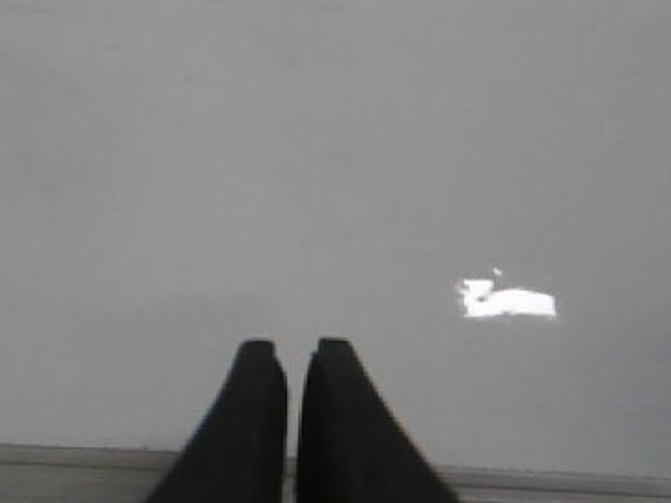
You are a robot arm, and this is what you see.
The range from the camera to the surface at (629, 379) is 16.6 cm.
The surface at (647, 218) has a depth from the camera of 16.5 cm.
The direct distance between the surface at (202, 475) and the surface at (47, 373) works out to 8.6 cm.
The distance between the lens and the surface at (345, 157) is 16.1 cm.
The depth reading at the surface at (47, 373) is 16.0 cm.
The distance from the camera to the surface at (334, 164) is 16.1 cm.
